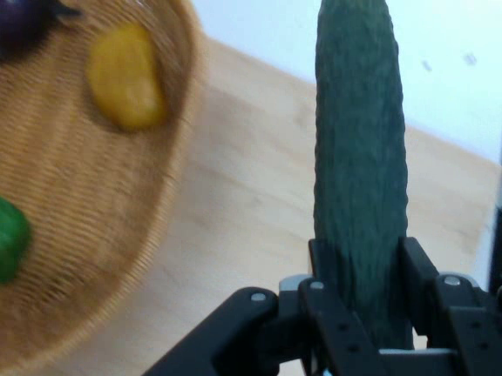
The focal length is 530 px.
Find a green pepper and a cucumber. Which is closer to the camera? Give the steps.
Green pepper: pixel (11, 240), depth ≈ 36.5 cm
Cucumber: pixel (362, 173), depth ≈ 19.2 cm
Comparison: 19.2 < 36.5
Closer: cucumber
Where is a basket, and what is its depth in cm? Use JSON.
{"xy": [97, 261], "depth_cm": 41.4}
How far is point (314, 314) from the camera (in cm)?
12.8
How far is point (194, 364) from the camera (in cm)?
11.4
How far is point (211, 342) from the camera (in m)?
0.122
